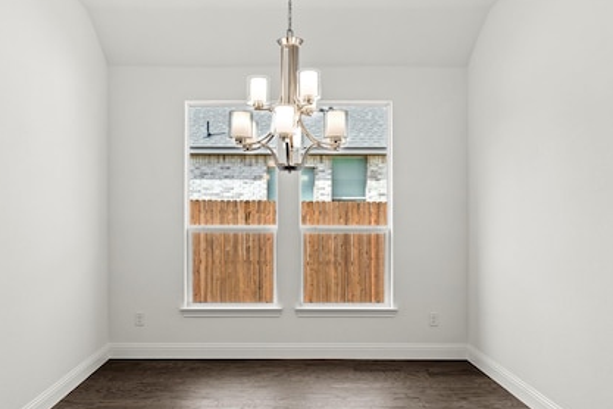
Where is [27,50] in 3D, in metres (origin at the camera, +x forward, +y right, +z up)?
(3.23, -1.61, 0.89)

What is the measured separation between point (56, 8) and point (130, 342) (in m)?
2.71

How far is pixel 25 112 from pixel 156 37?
1.62 metres

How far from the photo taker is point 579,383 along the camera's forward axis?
299 centimetres

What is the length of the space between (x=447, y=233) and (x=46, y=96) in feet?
10.8

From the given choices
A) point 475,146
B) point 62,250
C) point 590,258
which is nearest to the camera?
point 590,258

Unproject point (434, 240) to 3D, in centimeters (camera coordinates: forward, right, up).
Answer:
(488, 110, -31)

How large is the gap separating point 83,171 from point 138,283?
1.15 m

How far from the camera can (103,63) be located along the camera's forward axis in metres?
4.68

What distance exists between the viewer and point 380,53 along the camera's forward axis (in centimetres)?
476

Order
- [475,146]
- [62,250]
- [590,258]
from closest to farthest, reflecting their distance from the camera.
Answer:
[590,258]
[62,250]
[475,146]

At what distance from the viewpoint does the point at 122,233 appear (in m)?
4.79

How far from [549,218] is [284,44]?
1.84m

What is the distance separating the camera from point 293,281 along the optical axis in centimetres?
488

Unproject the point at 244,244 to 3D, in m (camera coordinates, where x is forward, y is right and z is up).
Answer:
(4.94, -0.55, -0.36)

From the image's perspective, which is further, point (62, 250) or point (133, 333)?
point (133, 333)

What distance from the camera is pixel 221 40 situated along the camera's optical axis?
15.0 feet

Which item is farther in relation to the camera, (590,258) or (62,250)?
(62,250)

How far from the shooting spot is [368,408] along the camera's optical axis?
352cm

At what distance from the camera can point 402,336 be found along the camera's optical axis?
485cm

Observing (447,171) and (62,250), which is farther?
(447,171)

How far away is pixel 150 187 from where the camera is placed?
189 inches

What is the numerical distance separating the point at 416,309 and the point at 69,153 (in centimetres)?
305
